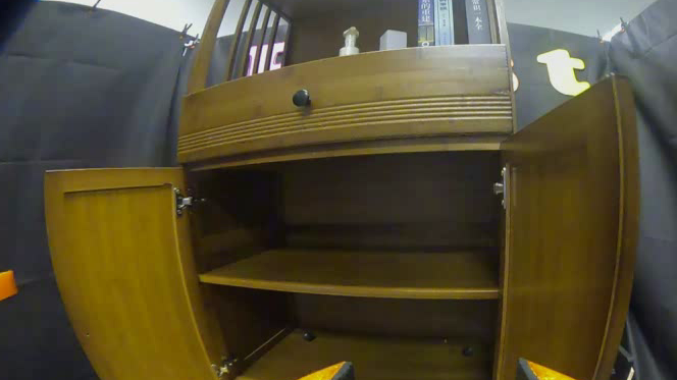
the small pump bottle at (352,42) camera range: 13.4in.
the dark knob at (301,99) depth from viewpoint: 9.0in.
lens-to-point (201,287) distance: 12.0in.
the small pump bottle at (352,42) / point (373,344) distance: 16.9in.
